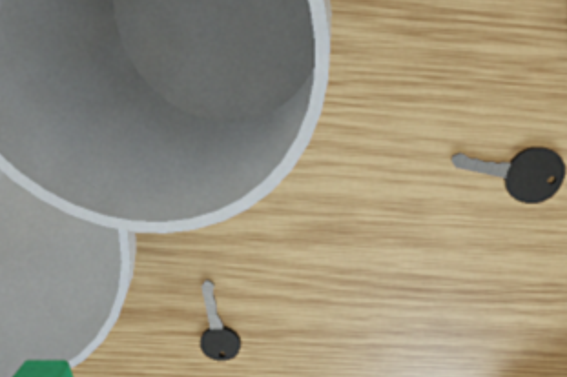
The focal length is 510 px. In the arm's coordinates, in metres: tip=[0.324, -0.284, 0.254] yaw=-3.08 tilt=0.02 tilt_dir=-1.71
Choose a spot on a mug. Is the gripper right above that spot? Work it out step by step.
Mug: pixel (124, 40)
Going straight down, the gripper lands at: (335, 131)
Offset right in the image ≈ -0.086 m
Offset up in the image ≈ 0.038 m
Image right, in the arm's axes = (cos(yaw), sin(yaw)) = (cos(-3.08), sin(-3.08)) = (-0.998, -0.062)
Image up, in the arm's axes = (-sin(yaw), cos(yaw)) = (0.062, -0.998)
Move = offset right × image right + offset up × image up = -0.086 × (-0.998, -0.062) + 0.038 × (0.062, -0.998) = (0.088, -0.033) m
Target = tip + move = (0.324, -0.284) + (0.088, -0.033) = (0.412, -0.317) m
Distance to move = √(0.088² + (-0.033)²) = 0.094 m
Lined up (within 0.02 m)? 0.094 ≥ 0.02, so no
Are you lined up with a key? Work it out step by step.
Key: pixel (522, 173)
Going straight down, the gripper lands at: (335, 131)
Offset right in the image ≈ 0.086 m
Offset up in the image ≈ -0.019 m
Image right, in the arm's axes = (cos(yaw), sin(yaw)) = (cos(-3.08), sin(-3.08)) = (-0.998, -0.062)
Image up, in the arm's axes = (-sin(yaw), cos(yaw)) = (0.062, -0.998)
Move = offset right × image right + offset up × image up = 0.086 × (-0.998, -0.062) + (-0.019) × (0.062, -0.998) = (-0.087, 0.014) m
Target = tip + move = (0.324, -0.284) + (-0.087, 0.014) = (0.237, -0.270) m
Distance to move = √((-0.087)² + 0.014²) = 0.088 m
Lined up (within 0.02 m)? 0.088 ≥ 0.02, so no
